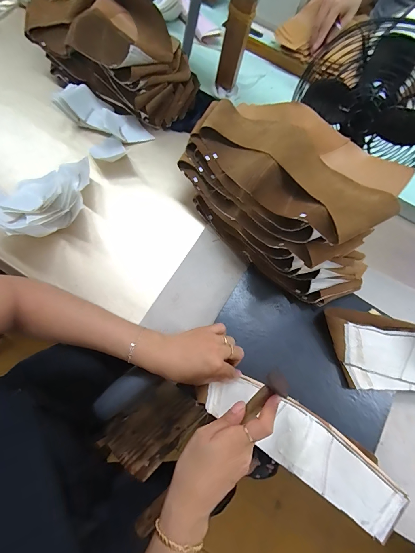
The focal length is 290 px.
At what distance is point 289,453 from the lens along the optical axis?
0.41 meters

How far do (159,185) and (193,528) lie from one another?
1.706 ft

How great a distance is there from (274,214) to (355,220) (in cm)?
11.3

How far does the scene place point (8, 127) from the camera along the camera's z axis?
56.8 cm

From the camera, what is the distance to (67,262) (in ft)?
1.64

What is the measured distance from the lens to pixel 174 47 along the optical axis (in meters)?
0.56

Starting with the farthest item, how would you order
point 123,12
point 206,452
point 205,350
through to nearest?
point 123,12 → point 205,350 → point 206,452

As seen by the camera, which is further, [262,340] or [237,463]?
[262,340]

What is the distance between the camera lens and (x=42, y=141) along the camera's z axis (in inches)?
22.68

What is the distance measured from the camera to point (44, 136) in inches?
22.76

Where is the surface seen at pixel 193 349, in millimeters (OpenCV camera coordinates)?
(-20, 97, 387)

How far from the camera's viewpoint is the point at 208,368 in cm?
38.4

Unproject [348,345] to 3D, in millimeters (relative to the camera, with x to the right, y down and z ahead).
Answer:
(223, 109, 472)

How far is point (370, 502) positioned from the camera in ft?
1.37

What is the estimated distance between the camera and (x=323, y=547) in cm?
101.6

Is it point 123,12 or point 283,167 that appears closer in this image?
point 283,167

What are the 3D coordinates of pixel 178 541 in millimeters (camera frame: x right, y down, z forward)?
(-29, 255, 285)

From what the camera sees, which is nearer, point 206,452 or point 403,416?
point 206,452

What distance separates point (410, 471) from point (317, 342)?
228 millimetres

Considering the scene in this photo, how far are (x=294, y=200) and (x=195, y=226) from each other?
20.3 centimetres

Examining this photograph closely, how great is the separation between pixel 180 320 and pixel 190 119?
1.431 feet

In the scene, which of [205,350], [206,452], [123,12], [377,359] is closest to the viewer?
[206,452]

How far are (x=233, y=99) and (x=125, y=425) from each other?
74.8 cm
